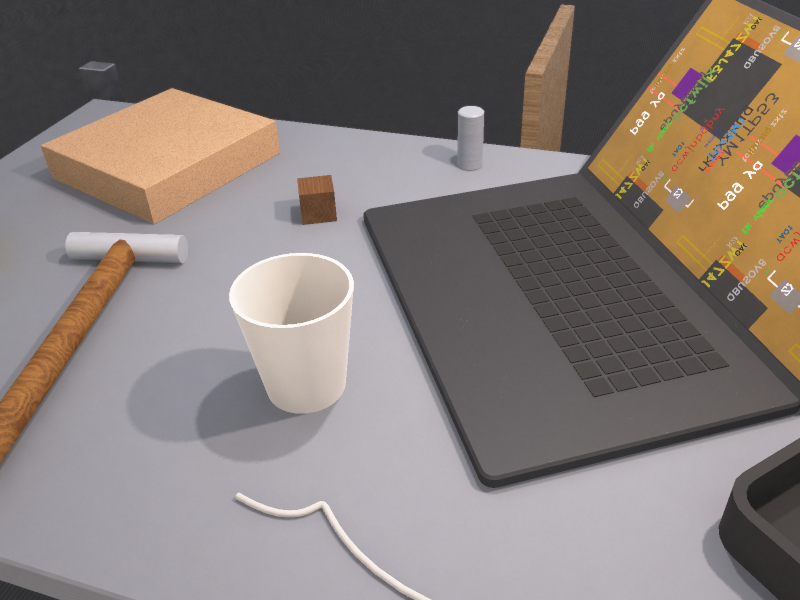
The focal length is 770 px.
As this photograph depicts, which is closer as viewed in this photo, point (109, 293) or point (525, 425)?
point (525, 425)

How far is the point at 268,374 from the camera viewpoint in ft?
1.79

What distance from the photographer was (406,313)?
2.130 feet

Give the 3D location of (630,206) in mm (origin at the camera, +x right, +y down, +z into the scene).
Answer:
(223, -90, 741)

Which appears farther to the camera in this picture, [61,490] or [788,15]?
[788,15]

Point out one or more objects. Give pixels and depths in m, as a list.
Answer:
- cube (317, 199): 0.763 m
- cylinder (470, 137): 0.830 m

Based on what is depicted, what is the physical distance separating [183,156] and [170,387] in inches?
12.42

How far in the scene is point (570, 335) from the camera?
609 millimetres

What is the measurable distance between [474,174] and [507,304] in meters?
0.25

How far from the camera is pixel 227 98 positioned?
3419 mm

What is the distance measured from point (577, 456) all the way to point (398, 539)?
0.13m

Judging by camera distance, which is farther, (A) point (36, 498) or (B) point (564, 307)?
(B) point (564, 307)

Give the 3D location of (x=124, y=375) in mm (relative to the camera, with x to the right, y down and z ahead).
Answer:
(-219, 60, 610)

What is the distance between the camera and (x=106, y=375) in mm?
611

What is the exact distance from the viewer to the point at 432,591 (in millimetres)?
452

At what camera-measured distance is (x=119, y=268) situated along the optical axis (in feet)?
2.28

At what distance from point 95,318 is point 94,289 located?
0.087 feet

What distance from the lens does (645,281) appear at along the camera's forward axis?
663 mm
